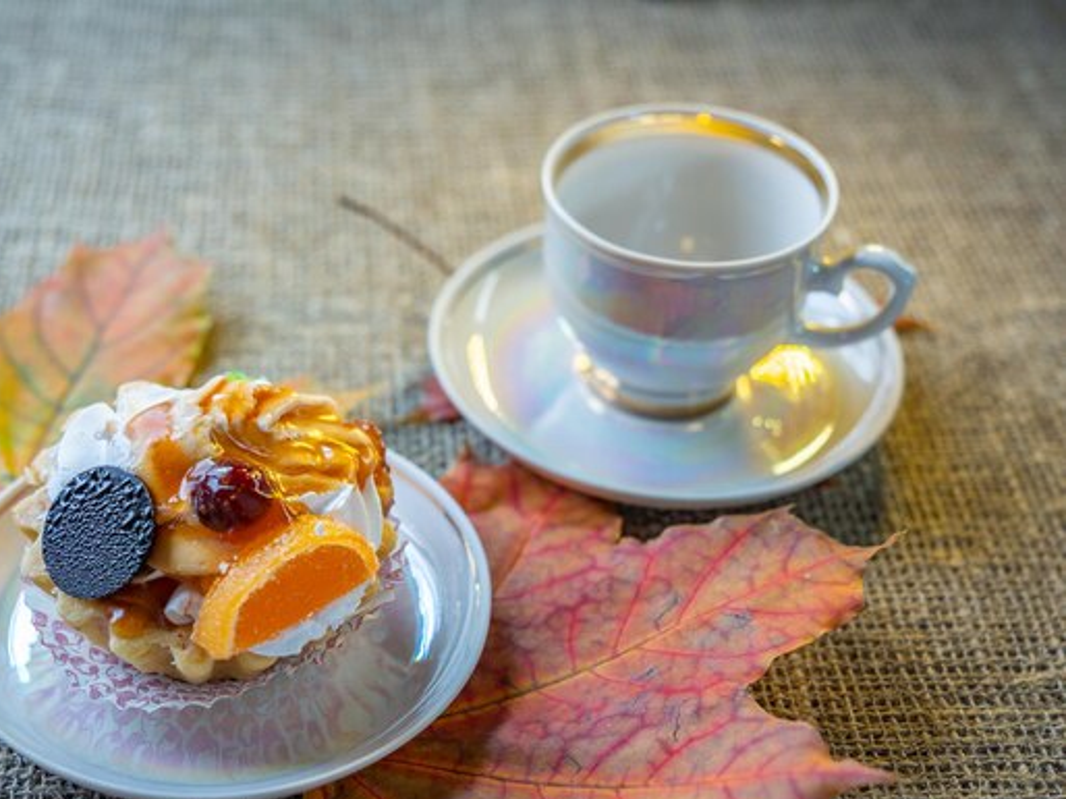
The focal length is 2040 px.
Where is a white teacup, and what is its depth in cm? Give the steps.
Position in the image: (693, 250)
Endpoints: (548, 225), (909, 291)
Size in pixels = sqrt((909 - 548)**2 + (291 - 225)**2) = 367 px
Real size ~ 10.9 cm
Depth = focal length * real size / size in pixels = 2040 * 10.9 / 367 = 60.6 cm
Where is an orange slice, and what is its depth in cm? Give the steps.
Position in the image: (283, 584)
Endpoints: (193, 640), (361, 536)
Size in pixels = sqrt((361 - 193)**2 + (640 - 536)**2) = 198 px
Real size ~ 4.6 cm
Depth = focal length * real size / size in pixels = 2040 * 4.6 / 198 = 47.4 cm
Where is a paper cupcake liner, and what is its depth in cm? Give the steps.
Position in the image: (177, 692)
Endpoints: (65, 675), (393, 596)
Size in pixels = sqrt((393 - 65)**2 + (675 - 596)**2) = 337 px
Real size ~ 8.2 cm
Depth = focal length * real size / size in pixels = 2040 * 8.2 / 337 = 49.6 cm
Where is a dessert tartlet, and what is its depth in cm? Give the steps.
Position in the image: (210, 524)
Endpoints: (27, 536), (388, 511)
Size in pixels = sqrt((388 - 27)**2 + (536 - 511)**2) = 362 px
Real size ~ 8.6 cm
Depth = focal length * real size / size in pixels = 2040 * 8.6 / 362 = 48.5 cm
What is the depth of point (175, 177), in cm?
74.2
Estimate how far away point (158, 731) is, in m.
0.496
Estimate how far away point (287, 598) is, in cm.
47.9
